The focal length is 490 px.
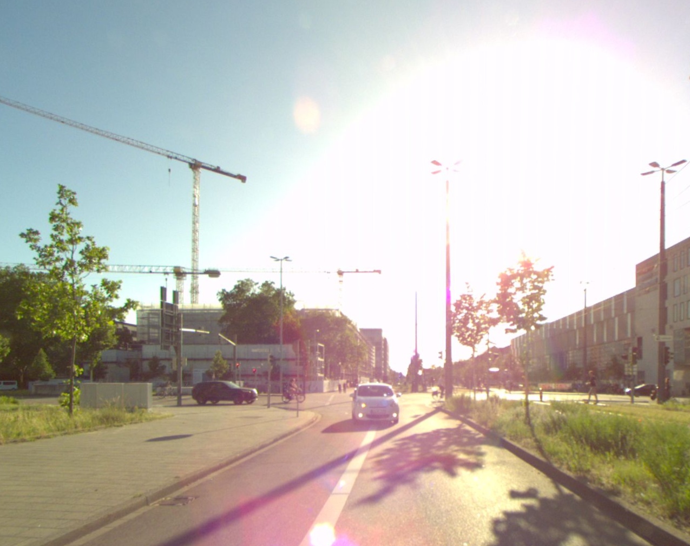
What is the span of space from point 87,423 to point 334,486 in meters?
10.4

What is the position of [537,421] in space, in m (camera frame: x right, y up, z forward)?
(5.12, -3.84, 12.09)

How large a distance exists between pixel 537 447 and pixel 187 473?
707 cm

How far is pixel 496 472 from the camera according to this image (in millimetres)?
8111

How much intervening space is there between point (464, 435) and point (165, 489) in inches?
361

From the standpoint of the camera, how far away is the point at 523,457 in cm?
875

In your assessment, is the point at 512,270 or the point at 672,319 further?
the point at 672,319

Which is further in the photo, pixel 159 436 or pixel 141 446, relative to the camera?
pixel 159 436

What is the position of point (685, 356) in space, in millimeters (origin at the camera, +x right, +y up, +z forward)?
(46097, -10799, 61352)

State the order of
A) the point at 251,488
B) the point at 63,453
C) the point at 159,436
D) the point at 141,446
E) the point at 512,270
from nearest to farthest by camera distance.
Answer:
1. the point at 251,488
2. the point at 63,453
3. the point at 141,446
4. the point at 159,436
5. the point at 512,270

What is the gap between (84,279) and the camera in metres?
16.4

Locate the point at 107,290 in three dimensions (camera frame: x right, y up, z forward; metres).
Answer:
(-6.99, -0.66, 15.88)

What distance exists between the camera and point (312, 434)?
15167 mm

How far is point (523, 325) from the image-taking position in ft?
46.4

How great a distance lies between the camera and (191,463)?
9.47 metres

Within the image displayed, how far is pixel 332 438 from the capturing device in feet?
45.5

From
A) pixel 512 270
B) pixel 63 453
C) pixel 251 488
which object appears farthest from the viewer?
pixel 512 270

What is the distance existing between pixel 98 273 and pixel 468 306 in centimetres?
1552

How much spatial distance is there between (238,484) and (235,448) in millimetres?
3773

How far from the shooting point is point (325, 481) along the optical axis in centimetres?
792

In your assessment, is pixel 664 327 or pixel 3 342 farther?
pixel 664 327

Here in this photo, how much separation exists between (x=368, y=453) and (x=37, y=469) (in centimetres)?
635

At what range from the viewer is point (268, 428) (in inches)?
627
